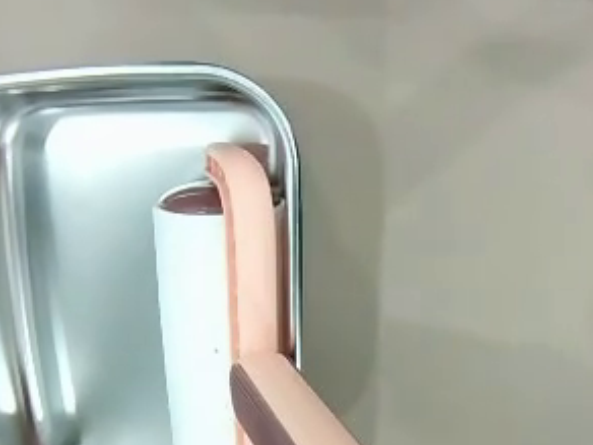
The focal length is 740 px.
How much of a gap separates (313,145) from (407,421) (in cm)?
11.6

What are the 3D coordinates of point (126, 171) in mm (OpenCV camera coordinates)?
(-64, -20, 273)

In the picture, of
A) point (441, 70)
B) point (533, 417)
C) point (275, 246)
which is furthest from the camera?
point (533, 417)

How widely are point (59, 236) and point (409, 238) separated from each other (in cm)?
13.4

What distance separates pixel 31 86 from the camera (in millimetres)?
218

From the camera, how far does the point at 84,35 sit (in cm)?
26.4

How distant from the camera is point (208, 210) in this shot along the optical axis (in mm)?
230

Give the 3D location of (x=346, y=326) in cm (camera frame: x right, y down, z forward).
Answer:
(1.9, 3.9, 27.9)

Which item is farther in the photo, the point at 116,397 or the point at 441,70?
the point at 116,397

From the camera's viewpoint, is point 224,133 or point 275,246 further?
point 224,133

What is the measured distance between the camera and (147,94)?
262 millimetres

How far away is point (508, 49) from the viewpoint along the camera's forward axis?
0.25 metres

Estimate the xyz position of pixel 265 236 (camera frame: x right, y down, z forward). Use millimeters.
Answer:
(-9, 4, 217)

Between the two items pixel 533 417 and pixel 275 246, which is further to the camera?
pixel 533 417

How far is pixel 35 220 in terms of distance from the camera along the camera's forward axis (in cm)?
27.9

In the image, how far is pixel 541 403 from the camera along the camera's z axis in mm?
280

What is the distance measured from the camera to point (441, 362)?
0.28 m

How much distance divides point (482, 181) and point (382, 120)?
42 mm

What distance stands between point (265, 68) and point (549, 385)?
16.5cm

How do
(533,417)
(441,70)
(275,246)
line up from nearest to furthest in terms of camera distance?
(275,246) < (441,70) < (533,417)

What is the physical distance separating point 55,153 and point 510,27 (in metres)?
0.17

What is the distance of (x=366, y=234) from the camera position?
0.27 metres

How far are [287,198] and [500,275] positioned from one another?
0.10m
